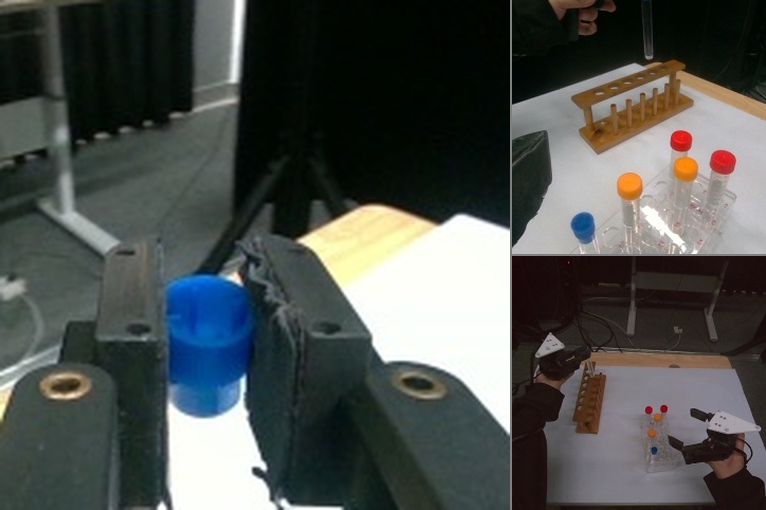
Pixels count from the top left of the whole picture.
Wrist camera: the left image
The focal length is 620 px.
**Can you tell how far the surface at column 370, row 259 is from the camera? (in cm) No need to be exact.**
approximately 62 cm

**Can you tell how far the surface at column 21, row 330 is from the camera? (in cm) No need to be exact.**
approximately 141 cm

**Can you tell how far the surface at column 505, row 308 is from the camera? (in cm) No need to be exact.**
approximately 54 cm

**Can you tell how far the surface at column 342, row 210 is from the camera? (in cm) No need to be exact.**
approximately 164 cm

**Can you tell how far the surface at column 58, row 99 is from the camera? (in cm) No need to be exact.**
approximately 167 cm

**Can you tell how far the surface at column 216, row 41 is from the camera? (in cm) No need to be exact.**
approximately 279 cm

